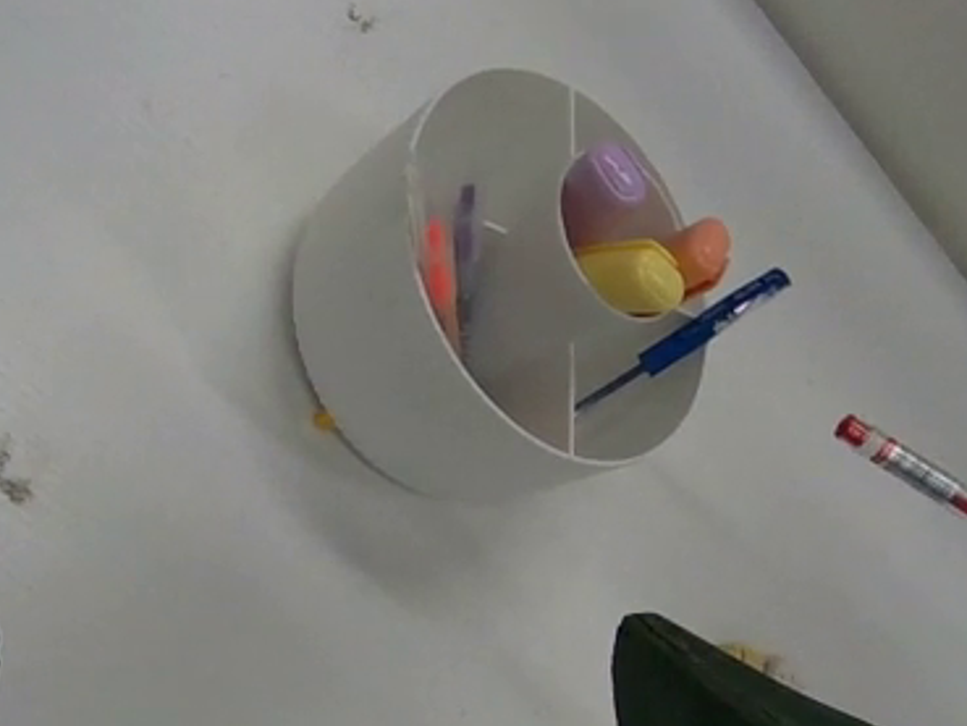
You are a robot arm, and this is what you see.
Query: how far forward along the approach axis is the cup at [399, 331] relative to the finger tips
Round it. Write numbers in words.
Result: Seventeen centimetres
Query: The blue pen at [690, 336] within 40 centimetres of the fingers' ends? Answer yes or no.
Result: Yes
Query: gripper axis vs the cup at [399, 331]: inside 5 centimetres? Answer yes or no.
Result: No
